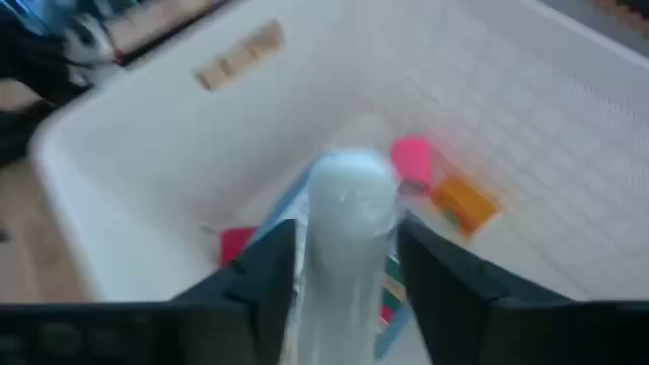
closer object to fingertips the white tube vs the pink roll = white tube
